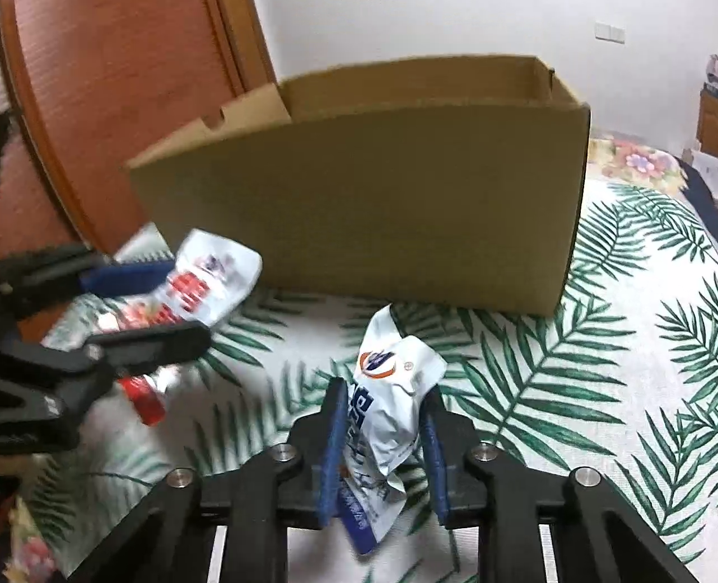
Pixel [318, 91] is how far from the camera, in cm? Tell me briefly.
The estimated depth of pixel [318, 91] from the camera is 35.4cm.

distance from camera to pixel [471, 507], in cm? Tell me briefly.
Pixel [471, 507] sits 6.3cm from the camera.

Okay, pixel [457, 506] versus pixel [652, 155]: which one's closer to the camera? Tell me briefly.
Of pixel [457, 506] and pixel [652, 155], the shallower in depth is pixel [457, 506].

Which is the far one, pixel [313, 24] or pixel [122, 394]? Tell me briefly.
From the camera's viewpoint, the farther of pixel [313, 24] and pixel [122, 394] is pixel [313, 24].

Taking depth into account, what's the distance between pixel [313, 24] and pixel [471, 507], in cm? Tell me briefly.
The 3D distance between pixel [313, 24] and pixel [471, 507] comes to 220.7cm.

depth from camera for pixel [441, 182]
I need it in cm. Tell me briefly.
Along the camera's viewing axis, pixel [441, 182] is 14.5cm out.

